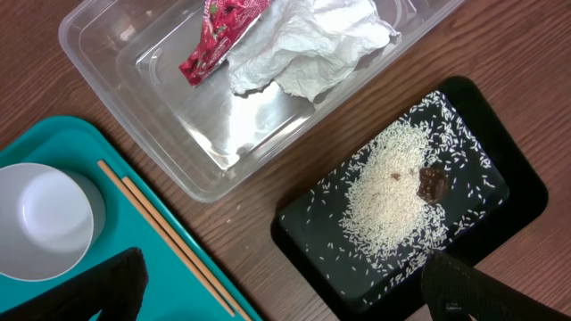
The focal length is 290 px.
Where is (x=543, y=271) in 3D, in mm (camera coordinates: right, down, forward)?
(338, 146, 372)

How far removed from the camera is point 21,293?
33.9 cm

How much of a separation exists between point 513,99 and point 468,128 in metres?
0.067

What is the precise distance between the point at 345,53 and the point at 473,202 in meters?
0.247

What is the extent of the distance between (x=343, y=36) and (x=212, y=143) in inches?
7.14

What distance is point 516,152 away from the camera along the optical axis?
319mm

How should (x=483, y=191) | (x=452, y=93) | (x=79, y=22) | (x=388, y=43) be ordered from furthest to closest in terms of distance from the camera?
(x=483, y=191) > (x=452, y=93) > (x=388, y=43) > (x=79, y=22)

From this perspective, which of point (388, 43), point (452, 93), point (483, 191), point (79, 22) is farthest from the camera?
point (483, 191)

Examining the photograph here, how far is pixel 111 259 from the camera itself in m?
0.080

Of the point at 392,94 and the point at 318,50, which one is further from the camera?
the point at 392,94

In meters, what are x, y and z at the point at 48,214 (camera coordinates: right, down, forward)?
(-0.266, 0.063, 0.325)

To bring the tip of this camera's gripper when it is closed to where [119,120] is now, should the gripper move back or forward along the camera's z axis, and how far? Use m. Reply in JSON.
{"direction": "forward", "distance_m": 0.135}

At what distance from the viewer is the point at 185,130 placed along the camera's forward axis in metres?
0.330

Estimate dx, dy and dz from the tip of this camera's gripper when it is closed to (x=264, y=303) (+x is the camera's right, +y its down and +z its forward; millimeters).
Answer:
(-23, 144, 263)

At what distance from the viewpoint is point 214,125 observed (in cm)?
33.3

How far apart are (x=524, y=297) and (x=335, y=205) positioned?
0.286m

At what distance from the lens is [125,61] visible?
311 millimetres

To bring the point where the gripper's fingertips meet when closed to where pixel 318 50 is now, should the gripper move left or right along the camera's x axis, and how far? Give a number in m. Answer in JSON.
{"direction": "right", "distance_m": 0.033}

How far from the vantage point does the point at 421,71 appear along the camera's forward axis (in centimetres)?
34.1

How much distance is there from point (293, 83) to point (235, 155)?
0.105m

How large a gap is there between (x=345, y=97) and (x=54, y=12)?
33.2cm

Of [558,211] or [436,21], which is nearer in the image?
[436,21]

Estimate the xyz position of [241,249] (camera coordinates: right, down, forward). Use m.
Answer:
(-0.050, 0.109, 0.350)

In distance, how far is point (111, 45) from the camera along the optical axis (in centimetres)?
27.5

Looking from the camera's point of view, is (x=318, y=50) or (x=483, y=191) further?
(x=483, y=191)

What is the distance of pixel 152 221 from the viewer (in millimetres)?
333

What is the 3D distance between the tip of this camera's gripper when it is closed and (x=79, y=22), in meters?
0.247
